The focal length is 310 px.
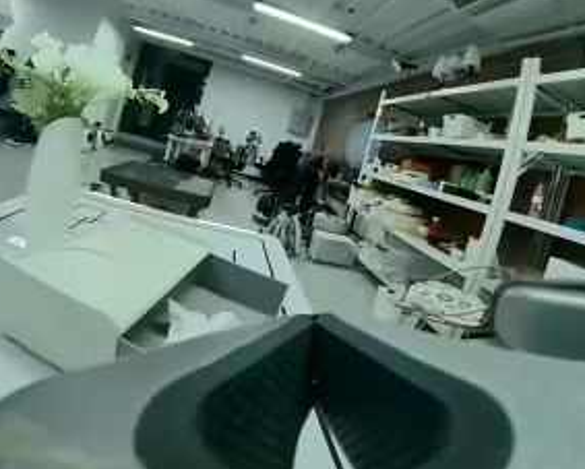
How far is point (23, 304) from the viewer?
22.6 cm

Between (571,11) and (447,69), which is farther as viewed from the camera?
(447,69)

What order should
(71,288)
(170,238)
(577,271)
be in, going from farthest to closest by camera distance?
1. (577,271)
2. (170,238)
3. (71,288)

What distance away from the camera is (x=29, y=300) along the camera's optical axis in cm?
22.5

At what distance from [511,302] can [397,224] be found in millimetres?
2512

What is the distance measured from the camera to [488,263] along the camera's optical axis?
1.597m

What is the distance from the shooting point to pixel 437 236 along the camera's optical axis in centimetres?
225.9

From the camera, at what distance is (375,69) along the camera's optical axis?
155.63 inches

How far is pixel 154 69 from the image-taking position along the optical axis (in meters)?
4.203

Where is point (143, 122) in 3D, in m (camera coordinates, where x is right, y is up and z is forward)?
(-2.477, 1.739, 4.612)

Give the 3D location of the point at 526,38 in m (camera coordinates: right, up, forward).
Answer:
(1.903, 1.462, 1.797)

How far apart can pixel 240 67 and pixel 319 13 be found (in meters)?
1.578

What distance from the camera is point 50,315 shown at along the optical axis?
226 mm

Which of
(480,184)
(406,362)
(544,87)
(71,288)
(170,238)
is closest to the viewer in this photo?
(406,362)

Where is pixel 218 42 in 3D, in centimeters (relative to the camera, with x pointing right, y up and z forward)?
(-117.1, 287.1, 406.2)

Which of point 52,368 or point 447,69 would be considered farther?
point 447,69

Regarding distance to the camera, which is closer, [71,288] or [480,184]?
[71,288]

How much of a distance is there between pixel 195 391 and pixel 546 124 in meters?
2.573

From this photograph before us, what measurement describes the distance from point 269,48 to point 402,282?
3806mm

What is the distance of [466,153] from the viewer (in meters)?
2.245

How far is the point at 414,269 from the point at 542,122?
146.3 centimetres

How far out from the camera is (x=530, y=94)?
134.2cm

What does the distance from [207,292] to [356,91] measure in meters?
4.567
